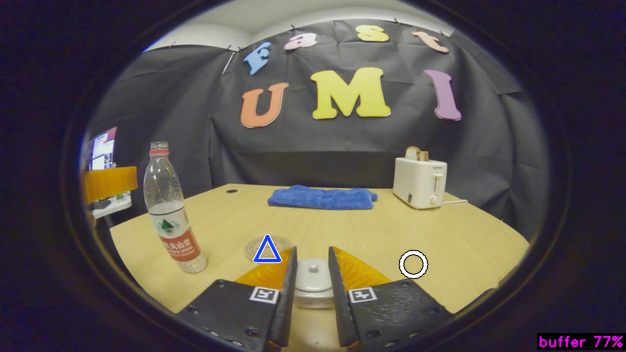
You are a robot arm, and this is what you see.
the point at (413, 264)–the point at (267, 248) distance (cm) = 26.9
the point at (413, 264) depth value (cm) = 20.3
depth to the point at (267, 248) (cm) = 28.1
